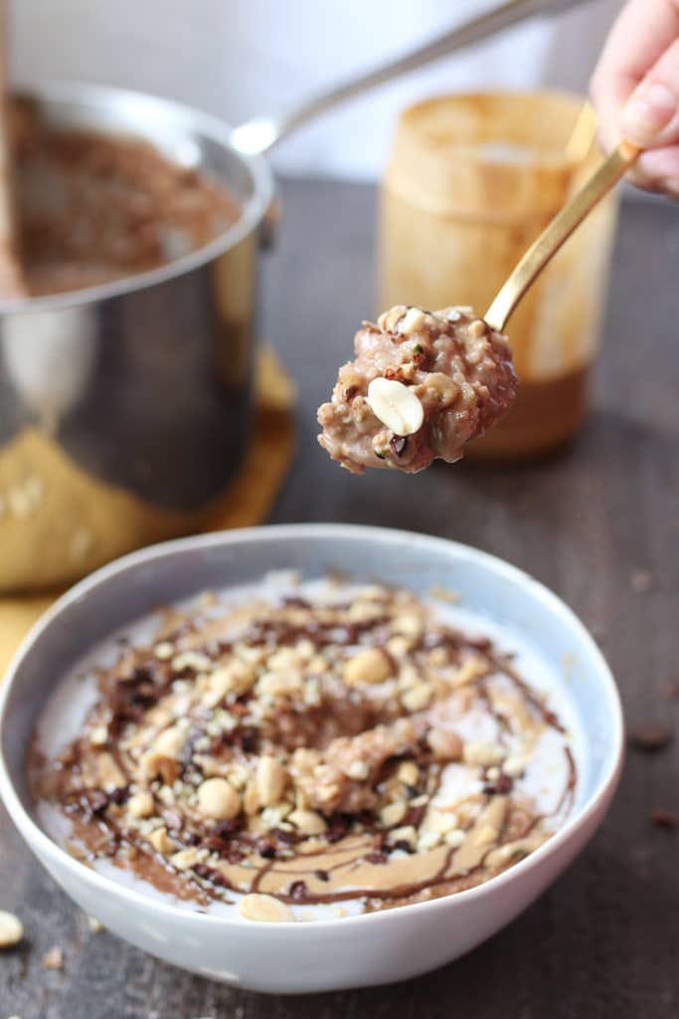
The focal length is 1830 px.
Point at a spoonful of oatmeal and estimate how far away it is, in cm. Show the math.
Pixel: (442, 362)
Endpoints: (342, 466), (638, 151)
Apparent size = √((638 − 342)² + (466 − 151)²) = 432 px
Real size ≈ 10.4 cm
Depth = focal length × real size ÷ apparent size = 1830 × 10.4 ÷ 432 = 44.1 cm
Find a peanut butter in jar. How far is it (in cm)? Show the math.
Pixel: (485, 232)
Endpoints: (455, 95), (559, 443)
Apparent size = √((559 − 455)² + (443 − 95)²) = 363 px
Real size ≈ 12.7 cm
Depth = focal length × real size ÷ apparent size = 1830 × 12.7 ÷ 363 = 64.0 cm
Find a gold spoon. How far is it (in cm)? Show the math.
Pixel: (558, 234)
Endpoints: (486, 321), (629, 143)
Apparent size = √((629 − 486)² + (321 − 143)²) = 228 px
Real size ≈ 5.8 cm
Depth = focal length × real size ÷ apparent size = 1830 × 5.8 ÷ 228 = 46.6 cm
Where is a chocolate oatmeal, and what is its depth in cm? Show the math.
Pixel: (308, 752)
Endpoints: (36, 756), (569, 752)
Apparent size = √((569 − 36)² + (756 − 752)²) = 533 px
Real size ≈ 14.0 cm
Depth = focal length × real size ÷ apparent size = 1830 × 14.0 ÷ 533 = 48.1 cm
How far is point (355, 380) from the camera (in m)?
0.44
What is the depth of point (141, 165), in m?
0.70
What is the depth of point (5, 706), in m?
0.47
